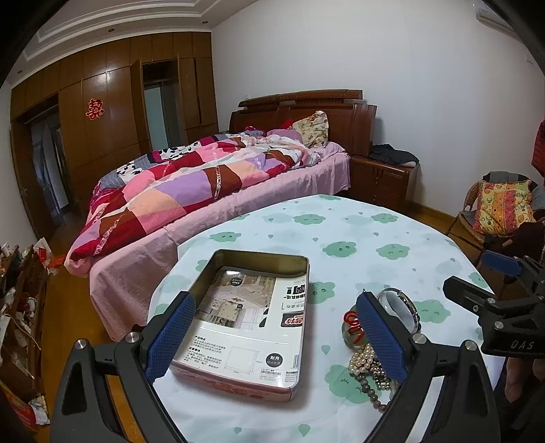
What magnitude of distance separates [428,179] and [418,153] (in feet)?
0.785

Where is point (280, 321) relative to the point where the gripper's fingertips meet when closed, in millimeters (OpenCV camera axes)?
(7, 77, 125)

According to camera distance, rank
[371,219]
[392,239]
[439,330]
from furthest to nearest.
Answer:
1. [371,219]
2. [392,239]
3. [439,330]

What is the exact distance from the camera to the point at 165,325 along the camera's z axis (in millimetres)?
77

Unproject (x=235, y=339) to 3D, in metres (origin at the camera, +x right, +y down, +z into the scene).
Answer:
(-0.048, 0.128, 0.232)

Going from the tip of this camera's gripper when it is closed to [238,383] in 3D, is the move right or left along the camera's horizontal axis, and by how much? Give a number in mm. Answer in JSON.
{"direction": "left", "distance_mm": 32}

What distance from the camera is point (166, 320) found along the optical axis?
8.0 centimetres

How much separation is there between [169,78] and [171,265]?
3.438 meters

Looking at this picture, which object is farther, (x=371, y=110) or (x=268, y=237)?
(x=371, y=110)

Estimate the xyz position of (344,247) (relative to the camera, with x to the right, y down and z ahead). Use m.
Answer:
(0.131, 0.023, 0.379)

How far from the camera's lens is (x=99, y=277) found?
0.582 m

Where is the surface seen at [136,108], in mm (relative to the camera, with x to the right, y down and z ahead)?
(-1979, -1798, 2090)

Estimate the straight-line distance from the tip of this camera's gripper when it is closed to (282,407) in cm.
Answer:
14.1

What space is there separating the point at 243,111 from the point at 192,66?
1.358m

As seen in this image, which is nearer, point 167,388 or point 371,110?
point 167,388

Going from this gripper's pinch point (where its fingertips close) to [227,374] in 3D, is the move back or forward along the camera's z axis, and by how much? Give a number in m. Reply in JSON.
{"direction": "forward", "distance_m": 0.058}

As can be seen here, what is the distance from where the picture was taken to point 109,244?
641mm

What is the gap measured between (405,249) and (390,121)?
170.3cm

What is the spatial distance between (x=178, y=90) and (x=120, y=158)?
1.346 meters

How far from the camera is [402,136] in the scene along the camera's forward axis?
145.2 centimetres

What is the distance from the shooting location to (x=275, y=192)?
3.712ft

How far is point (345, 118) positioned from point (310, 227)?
62.80 inches

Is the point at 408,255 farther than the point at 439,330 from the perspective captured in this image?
Yes

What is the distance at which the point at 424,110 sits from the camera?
1.184 meters

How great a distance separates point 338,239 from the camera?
0.400 metres

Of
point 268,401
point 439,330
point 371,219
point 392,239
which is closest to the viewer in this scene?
point 268,401

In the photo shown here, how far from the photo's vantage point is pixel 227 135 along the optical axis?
223.2 cm
